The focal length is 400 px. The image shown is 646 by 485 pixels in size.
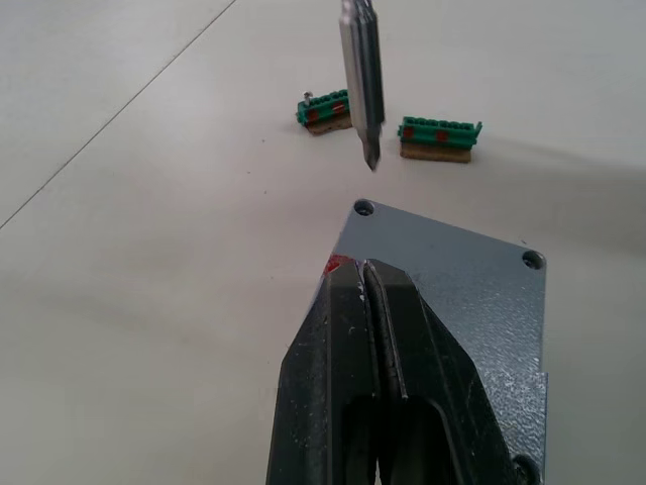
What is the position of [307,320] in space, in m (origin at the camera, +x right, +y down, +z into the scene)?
(-0.003, 0.014, 0.073)

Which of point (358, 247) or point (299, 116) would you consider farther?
point (299, 116)

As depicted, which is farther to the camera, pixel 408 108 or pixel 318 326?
pixel 408 108

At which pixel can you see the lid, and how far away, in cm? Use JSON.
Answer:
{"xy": [454, 293], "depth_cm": 11.9}

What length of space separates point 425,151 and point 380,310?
0.582 feet

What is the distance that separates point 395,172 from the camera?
22.5 cm

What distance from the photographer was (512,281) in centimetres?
12.2

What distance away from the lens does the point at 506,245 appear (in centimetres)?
13.0

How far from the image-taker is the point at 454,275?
12.2 centimetres

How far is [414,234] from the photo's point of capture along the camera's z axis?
131 millimetres

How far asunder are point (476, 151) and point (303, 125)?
10.6 centimetres

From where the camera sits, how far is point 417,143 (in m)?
0.231

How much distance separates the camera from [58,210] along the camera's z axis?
0.204m

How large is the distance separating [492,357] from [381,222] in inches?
2.09

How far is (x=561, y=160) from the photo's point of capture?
0.232 meters

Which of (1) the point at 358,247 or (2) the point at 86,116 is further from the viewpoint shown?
(2) the point at 86,116

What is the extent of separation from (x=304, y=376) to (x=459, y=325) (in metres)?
0.067

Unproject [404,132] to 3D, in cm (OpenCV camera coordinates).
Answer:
(4.7, -6.2, 22.5)
